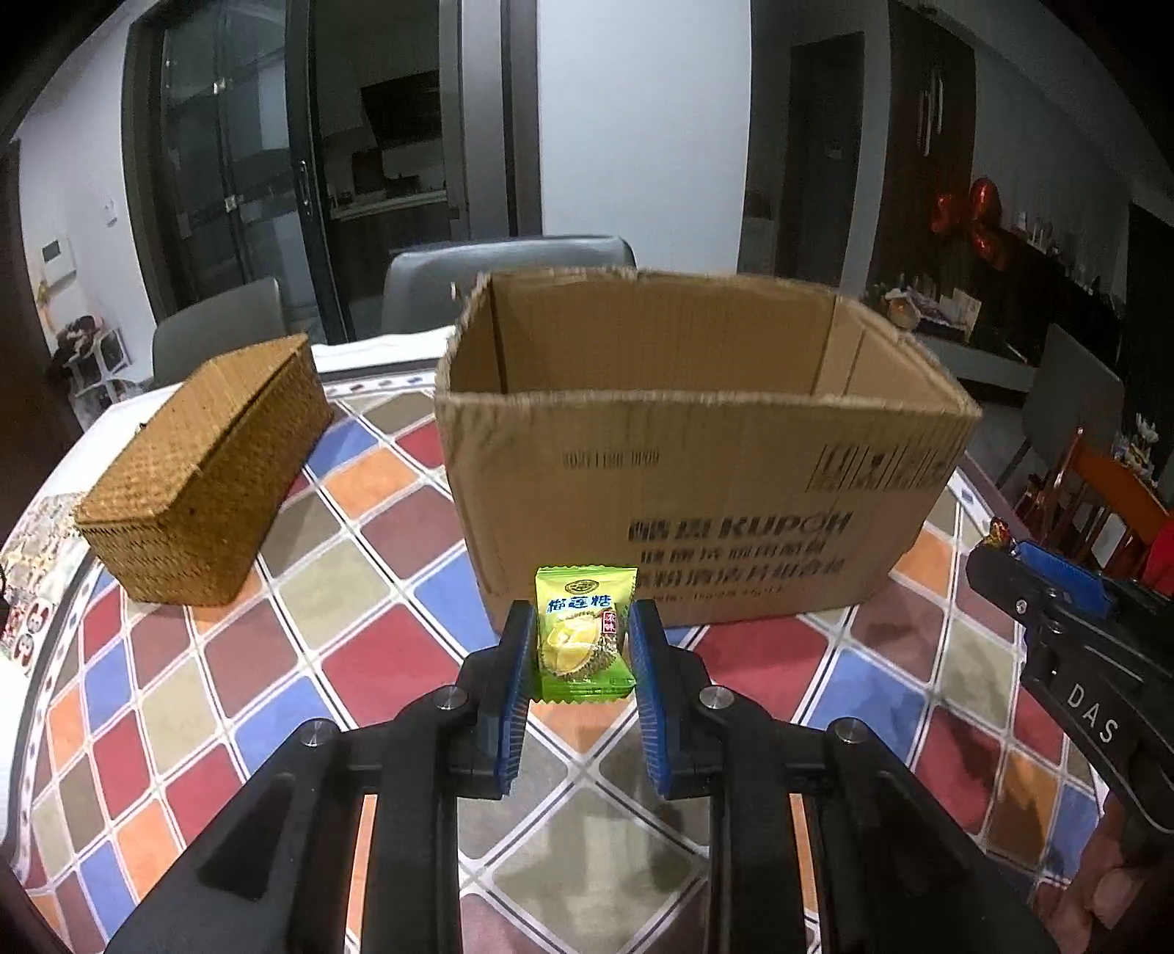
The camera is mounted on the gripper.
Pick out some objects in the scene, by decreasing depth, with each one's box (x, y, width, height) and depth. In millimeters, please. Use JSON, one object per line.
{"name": "gray chair", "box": [382, 236, 253, 98], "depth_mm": 563}
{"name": "cardboard box", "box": [435, 270, 546, 357], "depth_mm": 147}

